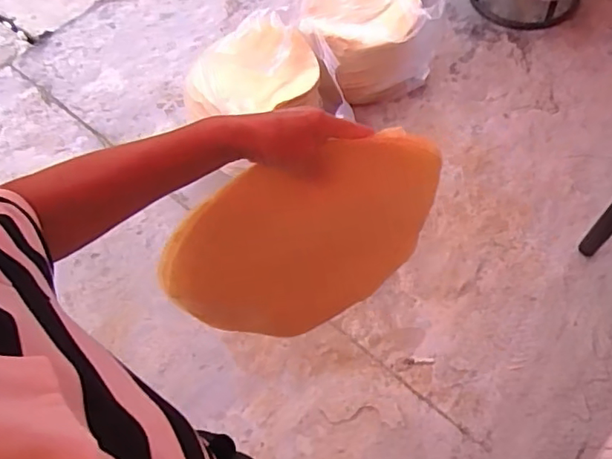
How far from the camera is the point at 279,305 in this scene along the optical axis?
0.681m

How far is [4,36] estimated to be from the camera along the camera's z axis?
199.7 cm

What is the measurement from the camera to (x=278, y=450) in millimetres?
1254

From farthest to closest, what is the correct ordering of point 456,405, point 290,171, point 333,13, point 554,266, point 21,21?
point 21,21 → point 333,13 → point 554,266 → point 456,405 → point 290,171

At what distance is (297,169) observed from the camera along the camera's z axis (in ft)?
1.719

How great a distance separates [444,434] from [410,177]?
86.5 centimetres

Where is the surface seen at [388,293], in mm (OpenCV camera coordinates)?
(215, 167, 1430)

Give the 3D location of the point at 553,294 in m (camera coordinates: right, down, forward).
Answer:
(0.628, 0.165, 1.396)

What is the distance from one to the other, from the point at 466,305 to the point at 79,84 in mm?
1439

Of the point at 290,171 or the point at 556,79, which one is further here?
the point at 556,79

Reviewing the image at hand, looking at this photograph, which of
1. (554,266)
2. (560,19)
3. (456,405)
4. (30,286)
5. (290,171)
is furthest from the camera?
(560,19)

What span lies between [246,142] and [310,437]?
97.0 centimetres

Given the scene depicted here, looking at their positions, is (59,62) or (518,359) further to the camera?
(59,62)

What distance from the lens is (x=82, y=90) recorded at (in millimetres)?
1840

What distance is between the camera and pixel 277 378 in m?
1.339

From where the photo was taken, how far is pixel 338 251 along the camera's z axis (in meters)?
0.647

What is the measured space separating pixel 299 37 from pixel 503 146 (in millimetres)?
673

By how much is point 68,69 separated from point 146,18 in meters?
0.333

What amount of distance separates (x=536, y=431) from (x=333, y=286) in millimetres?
819

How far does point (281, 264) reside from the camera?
616 mm

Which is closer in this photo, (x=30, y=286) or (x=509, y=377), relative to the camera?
(x=30, y=286)

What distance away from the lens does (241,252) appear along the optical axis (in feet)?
1.938

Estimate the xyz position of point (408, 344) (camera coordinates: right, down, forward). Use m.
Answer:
(0.253, 0.286, 1.361)
